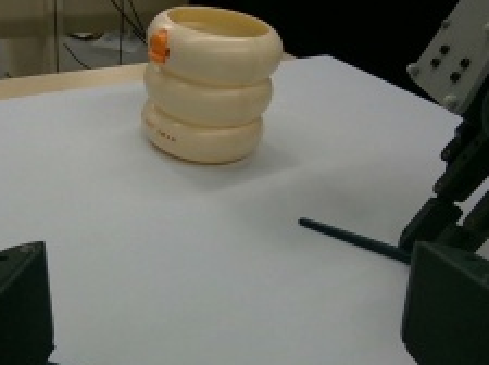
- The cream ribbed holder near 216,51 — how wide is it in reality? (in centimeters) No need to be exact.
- 10 cm
